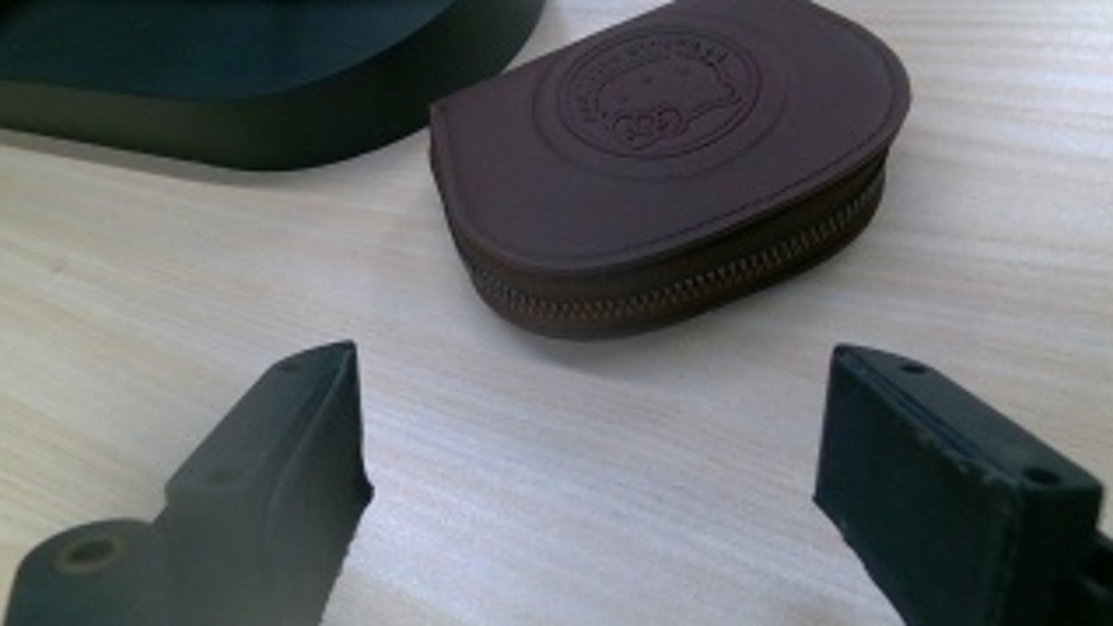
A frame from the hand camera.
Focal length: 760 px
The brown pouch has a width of 0.107 m.
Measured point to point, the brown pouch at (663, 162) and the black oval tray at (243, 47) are 0.203 m apart.
